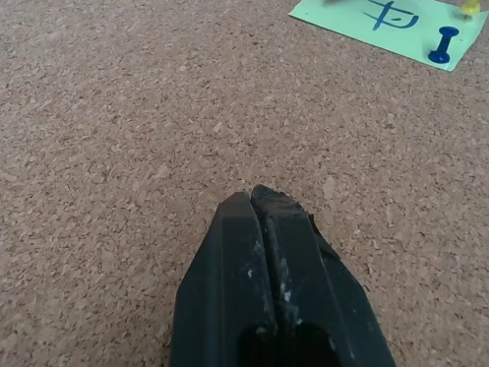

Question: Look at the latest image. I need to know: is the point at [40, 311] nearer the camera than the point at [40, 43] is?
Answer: Yes.

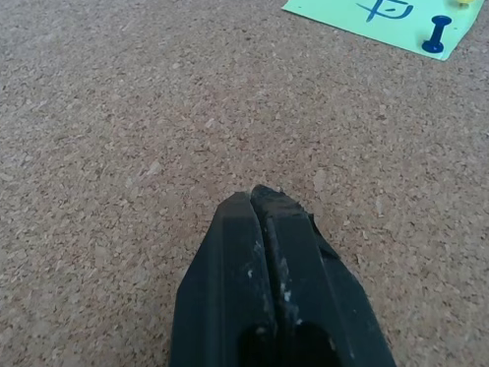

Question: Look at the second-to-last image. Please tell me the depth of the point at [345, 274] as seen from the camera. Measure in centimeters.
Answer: 7.5 cm.

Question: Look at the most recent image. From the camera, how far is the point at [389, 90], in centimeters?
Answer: 13.8 cm.

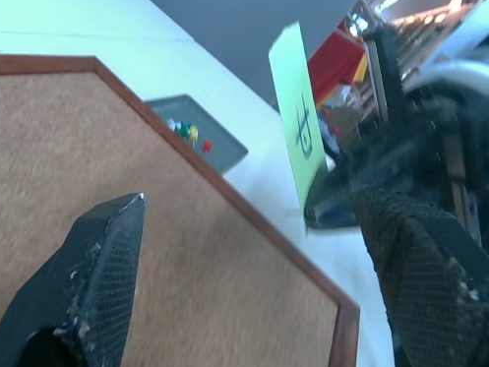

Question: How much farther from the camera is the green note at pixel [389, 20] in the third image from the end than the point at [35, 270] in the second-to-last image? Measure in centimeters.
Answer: 7.6 cm.

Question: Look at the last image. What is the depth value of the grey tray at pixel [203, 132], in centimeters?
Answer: 38.6 cm.

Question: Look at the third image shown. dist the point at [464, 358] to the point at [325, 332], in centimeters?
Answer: 20.0 cm.

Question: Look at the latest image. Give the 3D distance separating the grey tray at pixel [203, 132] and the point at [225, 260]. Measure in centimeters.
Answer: 18.0 cm.

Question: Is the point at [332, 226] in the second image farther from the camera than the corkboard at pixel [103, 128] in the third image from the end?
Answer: No.

